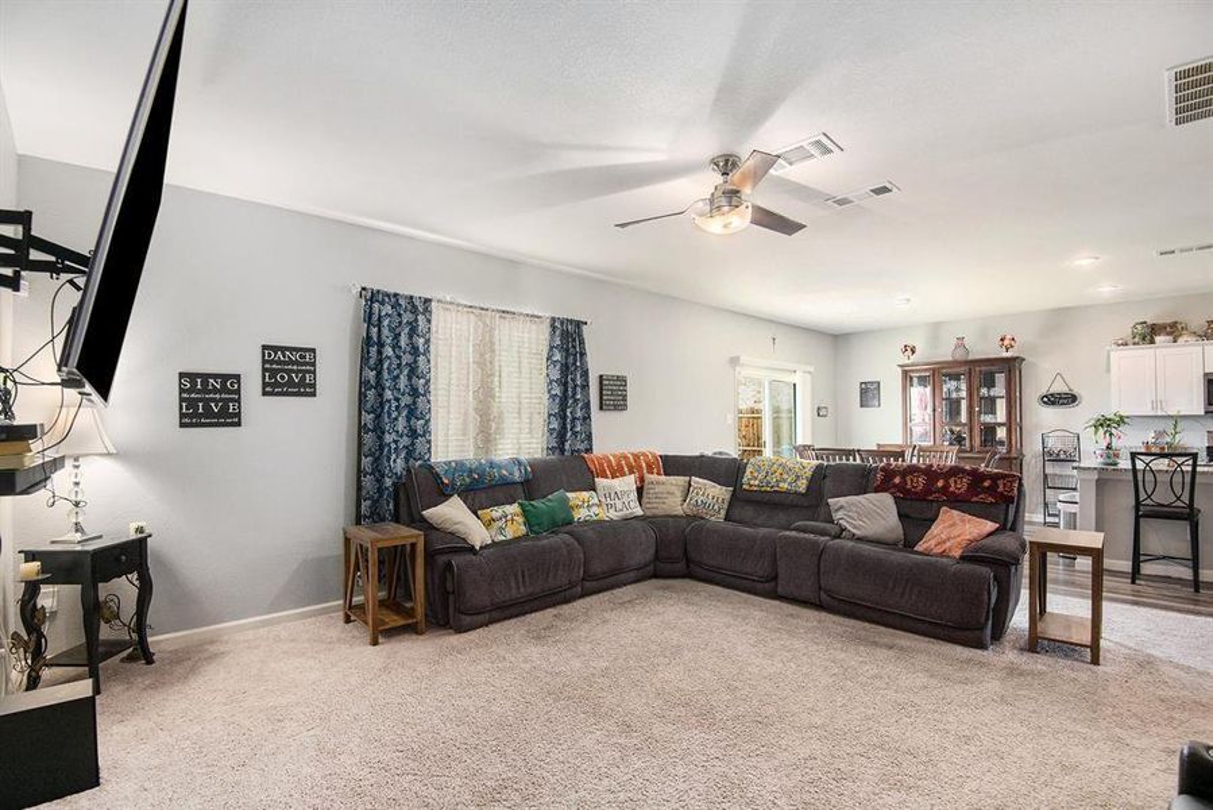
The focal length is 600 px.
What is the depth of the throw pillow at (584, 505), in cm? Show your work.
Opposite edges: (566, 494), (607, 517)
Real size: about 37.6 cm
Size in the image = sqrt((607 - 566)^2 + (517 - 494)^2) = 47 px
Depth = focal length * real size / size in the image = 600 * 37.6 / 47 = 480.0 cm
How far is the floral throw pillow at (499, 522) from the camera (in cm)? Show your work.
Opposite edges: (479, 520), (522, 510)
Real size: about 31.0 cm
Size in the image = sqrt((522 - 479)^2 + (520 - 510)^2) = 44 px
Depth = focal length * real size / size in the image = 600 * 31.0 / 44 = 422.7 cm
